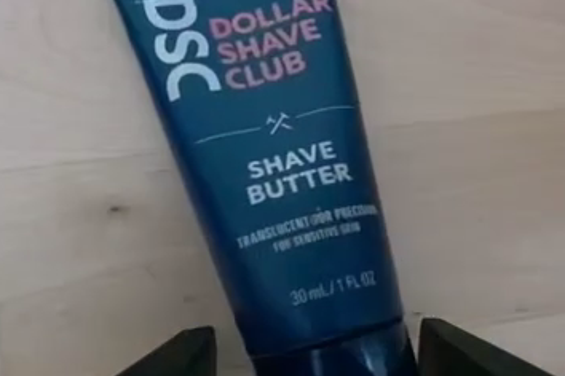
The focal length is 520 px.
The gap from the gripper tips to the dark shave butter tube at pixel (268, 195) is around 4.2 cm.
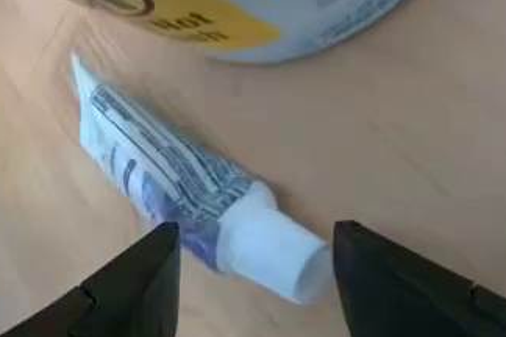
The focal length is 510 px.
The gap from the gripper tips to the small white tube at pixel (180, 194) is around 3.6 cm.
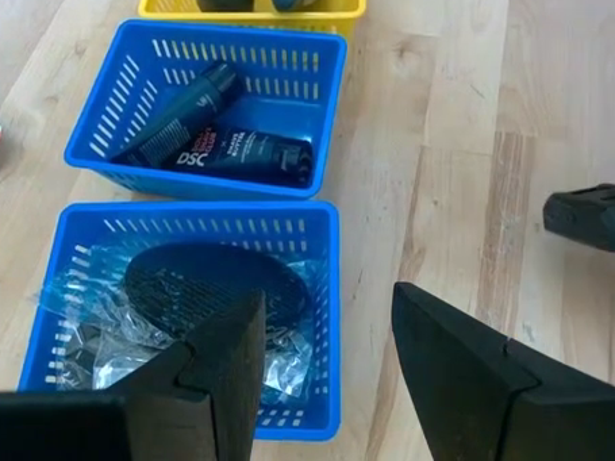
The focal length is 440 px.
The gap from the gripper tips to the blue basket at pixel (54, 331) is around 17.3 cm.
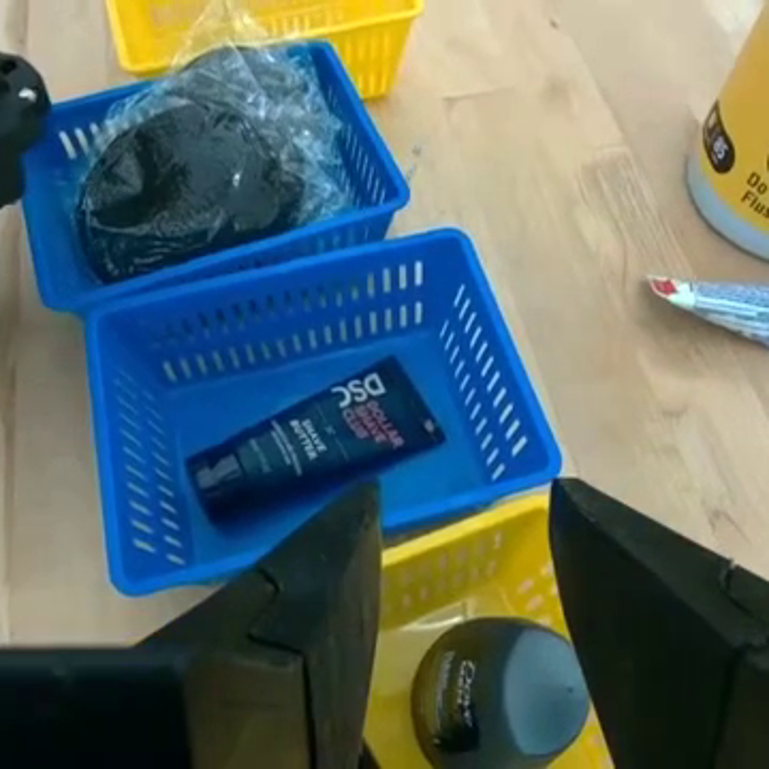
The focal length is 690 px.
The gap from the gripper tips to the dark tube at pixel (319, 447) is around 17.1 cm.
